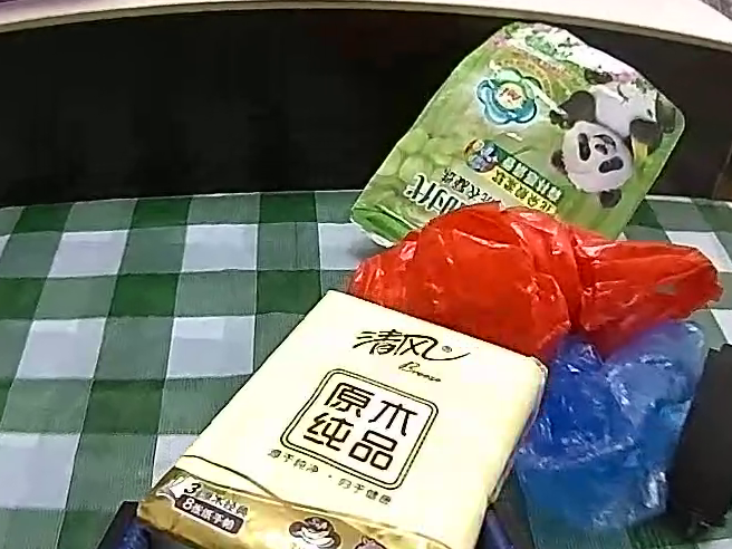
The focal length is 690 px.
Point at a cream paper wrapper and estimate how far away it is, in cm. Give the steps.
Location: (346, 479)
Edge pixels: (225, 406), (483, 512)
Apparent size = sqrt((483 - 225)^2 + (512 - 406)^2) = 279 px
True size: about 5.0 cm
Depth = focal length * true size / apparent size = 690 * 5.0 / 279 = 12.4 cm
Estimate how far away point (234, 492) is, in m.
0.11
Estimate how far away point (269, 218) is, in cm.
31.5
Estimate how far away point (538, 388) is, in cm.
13.5
